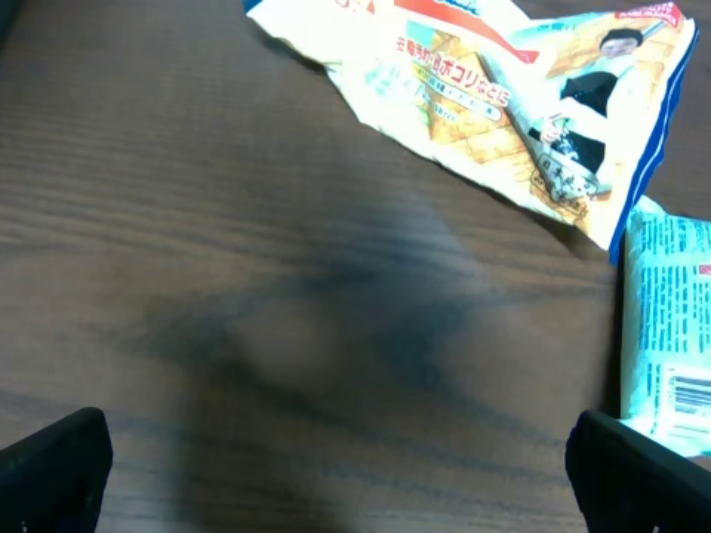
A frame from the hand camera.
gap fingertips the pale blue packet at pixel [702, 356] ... 0.164 meters
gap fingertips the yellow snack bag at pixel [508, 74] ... 0.184 meters
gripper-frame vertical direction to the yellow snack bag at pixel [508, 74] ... up
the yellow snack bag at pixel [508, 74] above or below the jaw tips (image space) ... above
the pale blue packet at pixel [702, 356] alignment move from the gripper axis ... 0.140 meters to the right, 0.037 meters down
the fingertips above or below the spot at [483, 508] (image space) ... above
